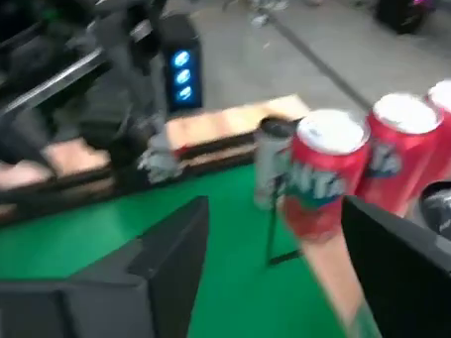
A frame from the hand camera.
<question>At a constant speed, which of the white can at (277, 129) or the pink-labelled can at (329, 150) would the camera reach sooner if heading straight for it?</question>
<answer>the pink-labelled can</answer>
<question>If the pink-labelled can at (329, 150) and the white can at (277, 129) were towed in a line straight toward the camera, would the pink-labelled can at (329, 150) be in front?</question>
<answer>yes</answer>
